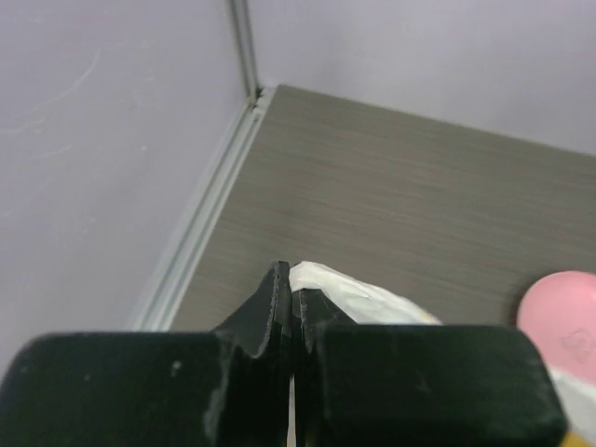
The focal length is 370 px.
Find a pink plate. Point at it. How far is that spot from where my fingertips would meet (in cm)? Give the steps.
Where the fingertips would meet: pixel (290, 270), depth ≈ 14.9 cm
Pink plate: pixel (557, 307), depth ≈ 53.8 cm
Ahead = object depth - fingertip depth = 53.8 - 14.9 = 38.9 cm
Right of the fingertips ≈ 38.8 cm
Down from the fingertips ≈ 10.4 cm
Straight-line distance = √(ahead² + right² + down²) = √(38.9² + 38.8² + 10.4²) = 55.9 cm
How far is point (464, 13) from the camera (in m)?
0.521
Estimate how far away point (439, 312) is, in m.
0.546
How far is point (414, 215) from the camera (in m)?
0.614
